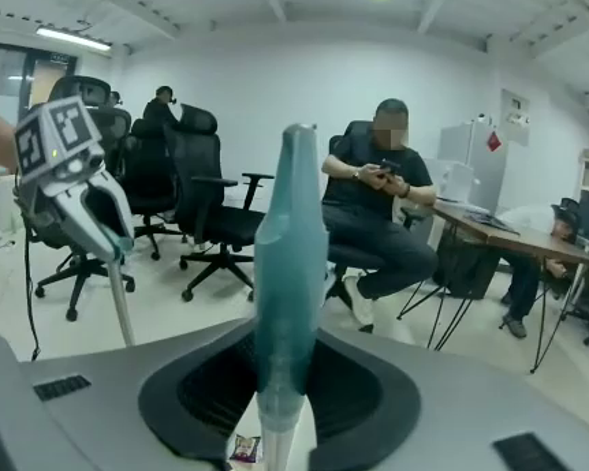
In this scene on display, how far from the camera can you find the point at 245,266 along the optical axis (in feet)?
5.144

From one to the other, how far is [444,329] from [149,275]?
2009 mm

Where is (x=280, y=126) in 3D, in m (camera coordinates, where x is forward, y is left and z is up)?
(2.309, 0.159, 1.339)

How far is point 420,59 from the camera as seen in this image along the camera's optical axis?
5.555ft

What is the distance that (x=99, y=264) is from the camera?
0.995 metres

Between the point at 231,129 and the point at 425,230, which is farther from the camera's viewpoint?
the point at 231,129

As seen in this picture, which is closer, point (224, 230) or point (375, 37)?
point (224, 230)

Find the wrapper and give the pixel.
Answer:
(246, 447)

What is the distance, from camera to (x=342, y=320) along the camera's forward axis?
1173mm

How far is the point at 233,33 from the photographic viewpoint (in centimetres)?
198.7

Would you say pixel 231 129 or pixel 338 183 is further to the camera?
pixel 231 129

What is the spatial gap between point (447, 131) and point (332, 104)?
51.95 inches

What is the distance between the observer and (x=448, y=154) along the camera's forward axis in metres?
1.778

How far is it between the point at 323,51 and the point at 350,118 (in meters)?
0.911

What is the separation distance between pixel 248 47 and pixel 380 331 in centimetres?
334.6

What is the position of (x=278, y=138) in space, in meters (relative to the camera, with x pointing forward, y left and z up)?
(2.366, 0.196, 1.198)

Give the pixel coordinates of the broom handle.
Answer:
(122, 306)

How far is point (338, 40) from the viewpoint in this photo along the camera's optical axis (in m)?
1.815

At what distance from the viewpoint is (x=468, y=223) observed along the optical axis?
660mm
